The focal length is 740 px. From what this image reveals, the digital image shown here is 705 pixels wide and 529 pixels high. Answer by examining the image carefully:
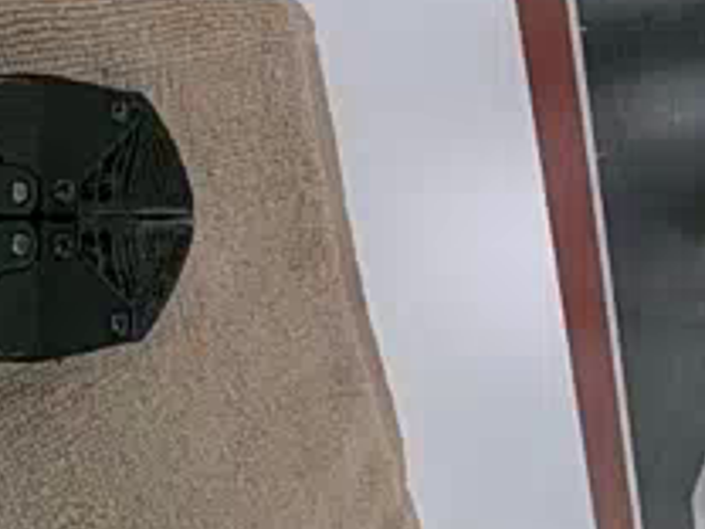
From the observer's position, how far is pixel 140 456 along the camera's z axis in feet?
0.721

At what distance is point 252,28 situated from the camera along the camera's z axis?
0.240 m

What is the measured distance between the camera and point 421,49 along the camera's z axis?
359 mm

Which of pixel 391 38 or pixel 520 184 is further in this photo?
pixel 520 184

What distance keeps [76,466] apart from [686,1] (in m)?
5.150

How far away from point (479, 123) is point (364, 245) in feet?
0.414

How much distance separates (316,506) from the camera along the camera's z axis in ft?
0.883

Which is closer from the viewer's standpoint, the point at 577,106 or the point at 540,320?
the point at 540,320

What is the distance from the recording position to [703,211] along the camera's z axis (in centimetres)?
464.6

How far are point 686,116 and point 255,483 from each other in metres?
4.750

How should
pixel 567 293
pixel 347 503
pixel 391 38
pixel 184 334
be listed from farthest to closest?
pixel 567 293, pixel 391 38, pixel 347 503, pixel 184 334

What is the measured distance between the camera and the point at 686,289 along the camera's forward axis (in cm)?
421.8

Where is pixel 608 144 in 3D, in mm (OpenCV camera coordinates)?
(1130, -531, 3110)

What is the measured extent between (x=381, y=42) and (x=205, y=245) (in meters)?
0.151

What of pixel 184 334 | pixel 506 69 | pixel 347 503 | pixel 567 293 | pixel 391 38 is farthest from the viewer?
pixel 567 293

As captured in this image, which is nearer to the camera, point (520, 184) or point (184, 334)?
point (184, 334)

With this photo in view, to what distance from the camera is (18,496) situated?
0.196m

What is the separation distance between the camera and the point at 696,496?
13.801 ft

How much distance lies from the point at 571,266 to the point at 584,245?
0.169 m

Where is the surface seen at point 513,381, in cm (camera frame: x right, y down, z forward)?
(9.7, 6.9, 43.5)

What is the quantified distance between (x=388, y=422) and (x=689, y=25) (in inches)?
198.48

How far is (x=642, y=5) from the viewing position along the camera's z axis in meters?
3.630

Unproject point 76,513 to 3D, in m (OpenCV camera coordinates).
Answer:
(-0.072, 0.065, 0.207)
